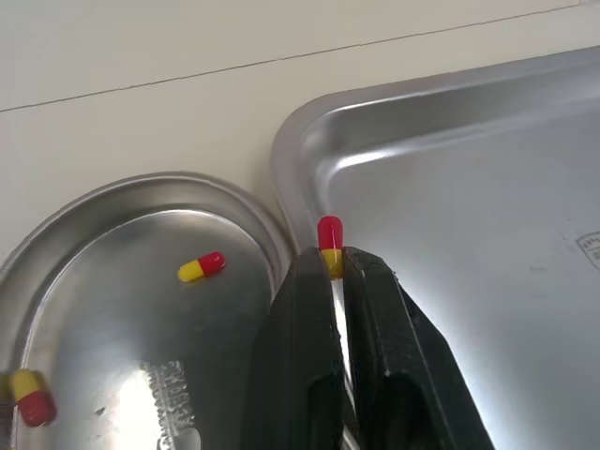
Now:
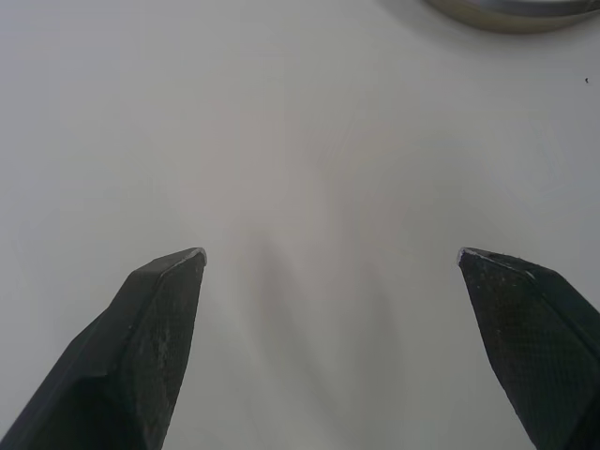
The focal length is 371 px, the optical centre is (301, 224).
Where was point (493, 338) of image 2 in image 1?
on the gripper
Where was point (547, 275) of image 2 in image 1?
on the gripper
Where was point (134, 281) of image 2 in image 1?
on the gripper
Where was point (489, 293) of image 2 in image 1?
on the gripper
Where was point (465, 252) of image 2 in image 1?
on the gripper
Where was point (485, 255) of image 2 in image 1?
on the gripper
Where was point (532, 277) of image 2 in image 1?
on the gripper
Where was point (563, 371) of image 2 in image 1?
on the gripper
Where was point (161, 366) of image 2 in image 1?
on the gripper
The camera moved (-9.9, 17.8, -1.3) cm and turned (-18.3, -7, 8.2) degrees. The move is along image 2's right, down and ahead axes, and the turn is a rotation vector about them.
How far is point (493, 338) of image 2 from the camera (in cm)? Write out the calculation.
Match in image 1: it moves with the camera, so can't triangulate
Depth ≈ 8.3 cm
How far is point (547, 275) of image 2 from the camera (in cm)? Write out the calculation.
Match in image 1: it moves with the camera, so can't triangulate
Depth ≈ 7.4 cm
